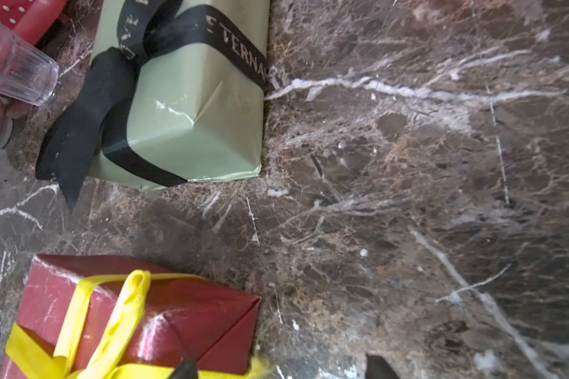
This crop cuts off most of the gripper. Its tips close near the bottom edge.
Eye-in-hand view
Operator check: the dark red gift box at pixel (198, 322) left or right of TCP?
Left.

What is the current distance between the fingertips and the black ribbon at pixel (153, 32)?
About 18.1 centimetres.

tcp to the dark red gift box at pixel (198, 322) along the approach axis, how far
About 4.1 centimetres.

